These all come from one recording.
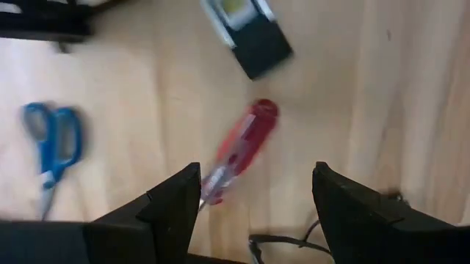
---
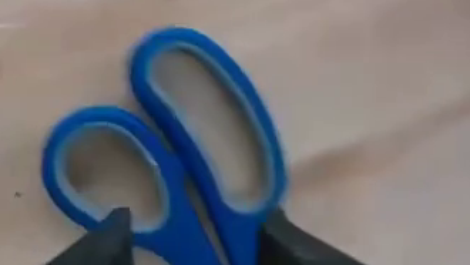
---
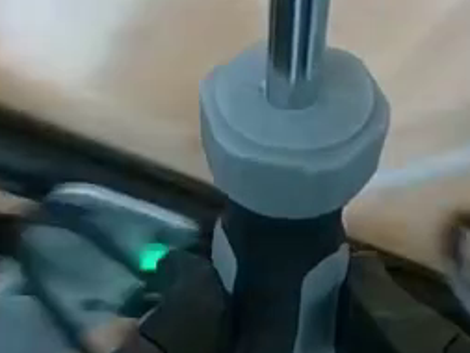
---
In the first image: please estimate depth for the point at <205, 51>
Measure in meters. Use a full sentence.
From where the picture was taken, the point at <205, 51> is about 0.20 m away.

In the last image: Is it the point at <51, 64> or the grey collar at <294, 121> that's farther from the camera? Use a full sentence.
Depth comparison of the point at <51, 64> and the grey collar at <294, 121>: the farther is the point at <51, 64>.

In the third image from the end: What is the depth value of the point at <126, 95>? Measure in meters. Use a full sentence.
The camera sees the point at <126, 95> at a depth of 0.23 m.

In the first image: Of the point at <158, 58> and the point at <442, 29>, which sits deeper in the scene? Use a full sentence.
Given the point at <158, 58> and the point at <442, 29>, the farther one from the lens is the point at <158, 58>.

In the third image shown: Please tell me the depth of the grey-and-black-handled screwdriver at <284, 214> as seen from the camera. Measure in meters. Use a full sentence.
The range from the camera to the grey-and-black-handled screwdriver at <284, 214> is 0.08 m.

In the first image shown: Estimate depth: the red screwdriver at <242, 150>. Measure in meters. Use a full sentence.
The camera is separated from the red screwdriver at <242, 150> by 0.20 m.

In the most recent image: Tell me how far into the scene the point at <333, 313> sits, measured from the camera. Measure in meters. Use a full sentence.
The point at <333, 313> sits 0.09 m from the camera.

